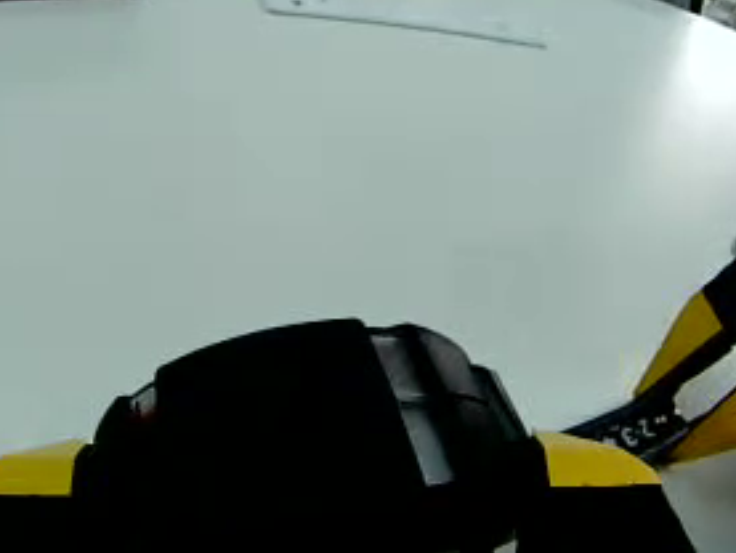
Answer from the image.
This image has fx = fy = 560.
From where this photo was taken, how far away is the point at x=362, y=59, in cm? 37.8 centimetres
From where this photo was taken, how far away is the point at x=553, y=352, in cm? 21.8 centimetres
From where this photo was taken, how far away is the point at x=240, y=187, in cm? 24.3 centimetres
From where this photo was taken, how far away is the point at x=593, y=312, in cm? 24.1 centimetres
